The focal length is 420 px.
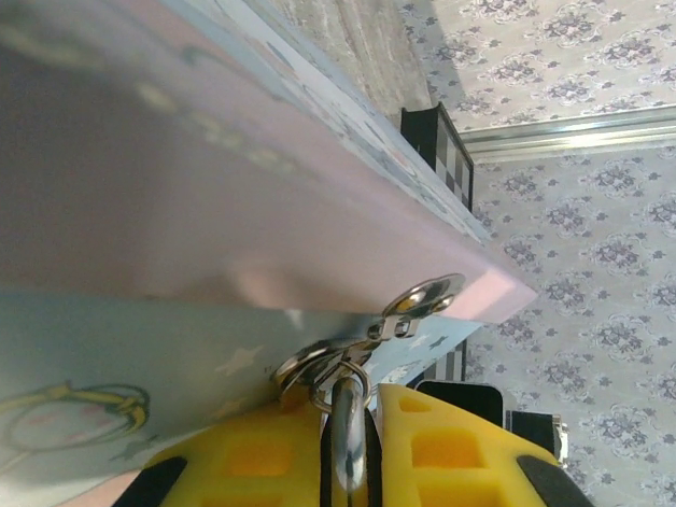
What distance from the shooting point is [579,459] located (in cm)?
52.8

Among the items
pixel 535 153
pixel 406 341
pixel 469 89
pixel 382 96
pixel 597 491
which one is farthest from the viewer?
pixel 535 153

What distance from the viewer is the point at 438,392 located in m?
0.197

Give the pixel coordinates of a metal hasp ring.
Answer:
[423,297]

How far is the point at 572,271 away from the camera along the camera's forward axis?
23.69 inches

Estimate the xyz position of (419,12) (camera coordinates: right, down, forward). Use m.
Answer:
(0.096, -0.284, 0.494)

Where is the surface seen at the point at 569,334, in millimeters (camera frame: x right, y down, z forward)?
(322, 112, 578)

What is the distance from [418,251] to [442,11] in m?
0.525

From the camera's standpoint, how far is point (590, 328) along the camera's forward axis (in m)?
0.569

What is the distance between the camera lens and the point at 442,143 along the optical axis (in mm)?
451

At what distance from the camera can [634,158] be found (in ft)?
2.001

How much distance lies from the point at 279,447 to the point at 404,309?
29 mm

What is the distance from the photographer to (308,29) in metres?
0.293

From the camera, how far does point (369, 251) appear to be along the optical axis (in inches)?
2.14

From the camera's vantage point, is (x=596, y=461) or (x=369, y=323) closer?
(x=369, y=323)

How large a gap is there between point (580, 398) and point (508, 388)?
9.0 centimetres

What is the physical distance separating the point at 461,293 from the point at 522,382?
0.585 m

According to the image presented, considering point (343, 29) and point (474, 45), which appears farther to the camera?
point (474, 45)
